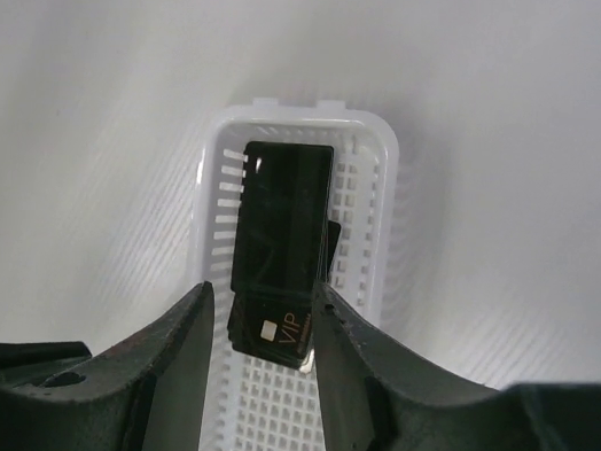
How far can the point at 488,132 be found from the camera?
241 millimetres

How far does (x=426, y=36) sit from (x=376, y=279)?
13.5 cm

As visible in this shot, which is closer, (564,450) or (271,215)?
(564,450)

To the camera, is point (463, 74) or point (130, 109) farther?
point (130, 109)

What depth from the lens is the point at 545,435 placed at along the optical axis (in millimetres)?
33

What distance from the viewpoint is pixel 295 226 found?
0.862 feet

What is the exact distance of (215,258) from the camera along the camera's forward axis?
264 mm

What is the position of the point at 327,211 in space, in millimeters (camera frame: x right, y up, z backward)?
(15, 8, -259)

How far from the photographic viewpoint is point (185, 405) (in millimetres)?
92

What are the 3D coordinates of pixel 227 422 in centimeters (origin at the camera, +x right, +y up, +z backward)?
(-4.8, -12.9, -28.9)

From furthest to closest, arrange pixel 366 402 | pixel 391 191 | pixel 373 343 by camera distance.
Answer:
1. pixel 391 191
2. pixel 373 343
3. pixel 366 402

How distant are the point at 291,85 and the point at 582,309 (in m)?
0.197

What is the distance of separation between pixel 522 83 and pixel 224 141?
0.160 m

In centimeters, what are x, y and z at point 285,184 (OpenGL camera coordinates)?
(-0.9, 2.4, -26.2)

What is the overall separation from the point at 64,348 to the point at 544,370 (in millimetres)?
257

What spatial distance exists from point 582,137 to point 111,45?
289 millimetres

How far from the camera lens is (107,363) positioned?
0.261 ft

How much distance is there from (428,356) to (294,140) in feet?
0.478

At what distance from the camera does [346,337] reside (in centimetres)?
9.7

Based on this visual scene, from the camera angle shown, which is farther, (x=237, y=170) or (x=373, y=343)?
(x=237, y=170)

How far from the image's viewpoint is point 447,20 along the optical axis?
24.4 cm

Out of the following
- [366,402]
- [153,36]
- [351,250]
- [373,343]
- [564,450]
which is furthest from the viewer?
[153,36]

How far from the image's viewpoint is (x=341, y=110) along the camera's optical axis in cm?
22.9
